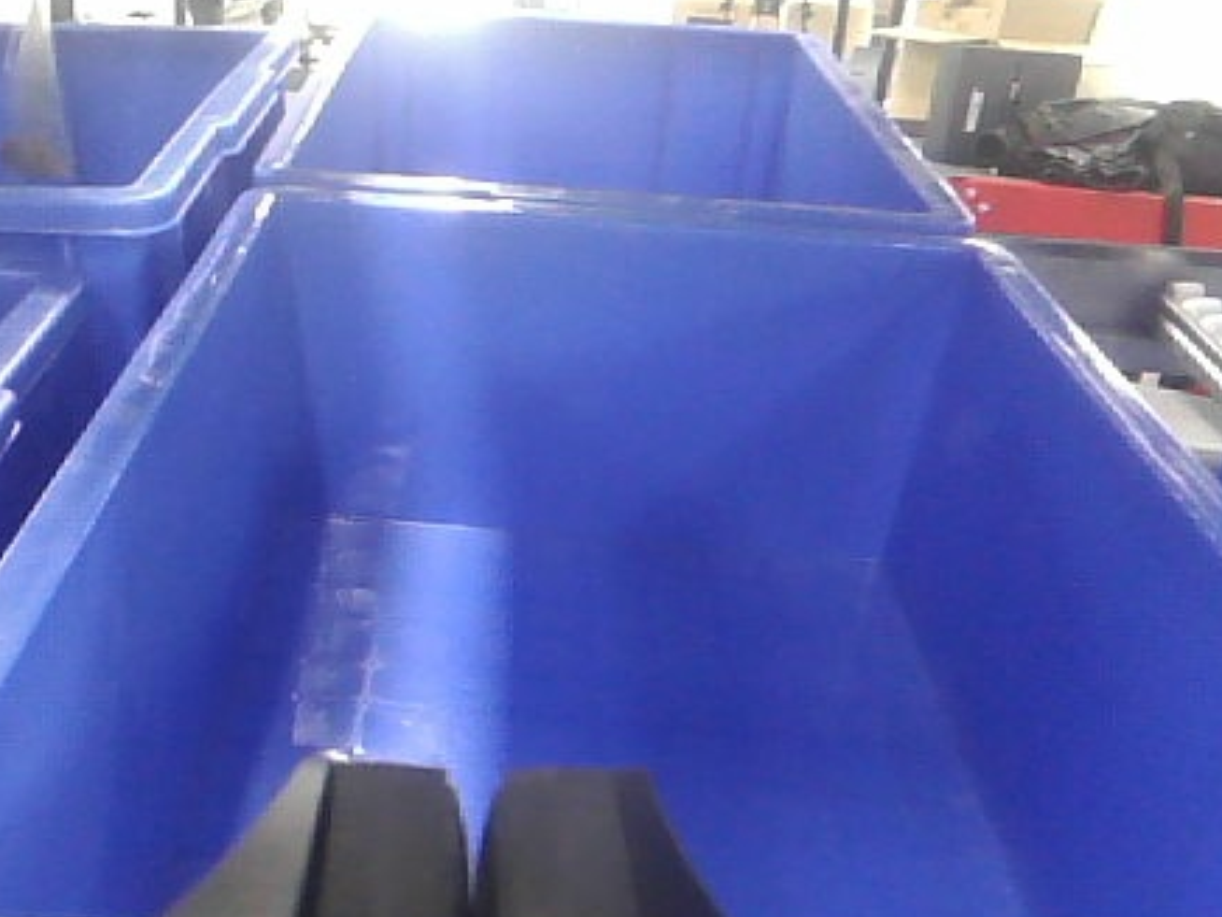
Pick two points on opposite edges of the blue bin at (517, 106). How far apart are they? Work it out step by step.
Real size ≈ 34.2 cm
Endpoints: (304, 90), (902, 136)
Apparent size = sqrt((902 - 304)^2 + (136 - 90)^2) = 600 px
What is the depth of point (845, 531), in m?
0.690
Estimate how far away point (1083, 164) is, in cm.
246.6
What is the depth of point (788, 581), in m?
0.677
